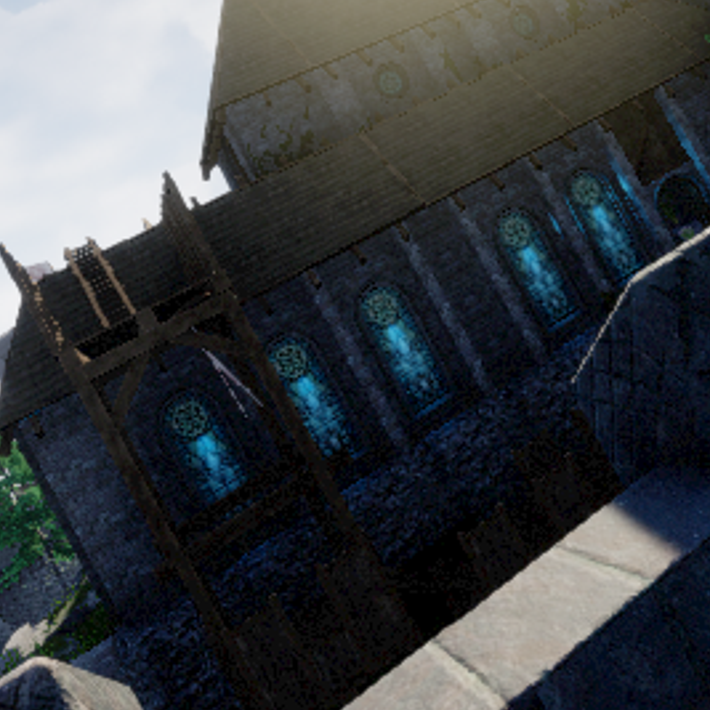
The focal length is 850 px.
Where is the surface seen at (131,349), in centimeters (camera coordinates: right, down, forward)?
(-404, -26, 1695)

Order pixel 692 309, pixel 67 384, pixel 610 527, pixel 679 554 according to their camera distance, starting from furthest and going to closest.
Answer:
pixel 67 384 > pixel 610 527 > pixel 692 309 > pixel 679 554

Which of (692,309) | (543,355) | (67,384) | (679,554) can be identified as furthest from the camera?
(543,355)

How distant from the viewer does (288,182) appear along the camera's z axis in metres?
26.1

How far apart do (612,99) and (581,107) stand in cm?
121

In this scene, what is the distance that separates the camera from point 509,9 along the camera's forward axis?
97.9 feet

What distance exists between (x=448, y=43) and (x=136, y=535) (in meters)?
18.6

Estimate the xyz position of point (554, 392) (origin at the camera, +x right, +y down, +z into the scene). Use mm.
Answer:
(6066, 1016, 25551)

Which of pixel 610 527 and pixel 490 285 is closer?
pixel 610 527

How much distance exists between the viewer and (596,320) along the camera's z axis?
87.6ft

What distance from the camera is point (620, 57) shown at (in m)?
28.0

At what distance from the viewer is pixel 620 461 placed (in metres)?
4.88

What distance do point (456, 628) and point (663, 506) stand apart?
109 centimetres

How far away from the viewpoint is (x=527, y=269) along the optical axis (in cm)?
2638

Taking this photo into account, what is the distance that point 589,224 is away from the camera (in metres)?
26.9

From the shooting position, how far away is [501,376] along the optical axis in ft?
85.1

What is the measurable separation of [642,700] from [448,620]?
21131 mm

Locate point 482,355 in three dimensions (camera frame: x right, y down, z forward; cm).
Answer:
(395, -11, 2584)

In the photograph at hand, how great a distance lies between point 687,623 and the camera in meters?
3.43

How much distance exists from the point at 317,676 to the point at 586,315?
13983 millimetres

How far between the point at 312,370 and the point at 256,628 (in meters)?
8.93

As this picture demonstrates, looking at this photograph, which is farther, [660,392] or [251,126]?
[251,126]
